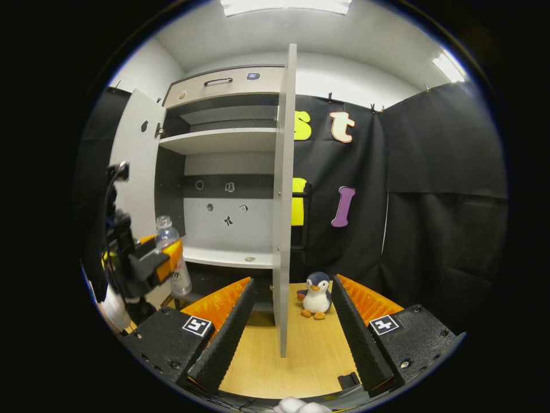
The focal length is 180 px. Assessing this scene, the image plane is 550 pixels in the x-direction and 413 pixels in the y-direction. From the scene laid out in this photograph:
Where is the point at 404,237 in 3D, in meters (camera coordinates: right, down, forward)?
(0.862, 0.214, 0.897)

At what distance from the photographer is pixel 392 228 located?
3.355 ft

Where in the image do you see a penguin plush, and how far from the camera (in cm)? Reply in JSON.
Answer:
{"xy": [316, 295], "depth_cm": 59.7}

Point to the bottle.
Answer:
(169, 238)

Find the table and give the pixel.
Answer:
(294,356)

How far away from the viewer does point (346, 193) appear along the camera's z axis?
1091 mm

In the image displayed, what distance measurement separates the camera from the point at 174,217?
73.0cm

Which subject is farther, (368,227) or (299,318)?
(368,227)

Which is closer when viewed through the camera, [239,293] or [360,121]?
[239,293]

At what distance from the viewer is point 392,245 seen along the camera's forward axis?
3.293 feet

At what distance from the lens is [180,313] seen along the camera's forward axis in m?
0.068

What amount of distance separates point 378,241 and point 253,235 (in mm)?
935

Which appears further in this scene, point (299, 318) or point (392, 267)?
point (392, 267)

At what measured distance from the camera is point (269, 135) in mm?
523

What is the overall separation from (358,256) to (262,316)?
0.882 metres

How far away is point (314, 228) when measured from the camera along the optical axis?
1104 millimetres

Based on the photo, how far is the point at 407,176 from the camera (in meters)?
0.874

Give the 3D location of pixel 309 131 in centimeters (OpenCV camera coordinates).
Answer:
(21.6, -58.2, 104.6)

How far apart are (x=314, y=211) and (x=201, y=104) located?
3.116ft

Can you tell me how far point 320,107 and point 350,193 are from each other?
754 millimetres
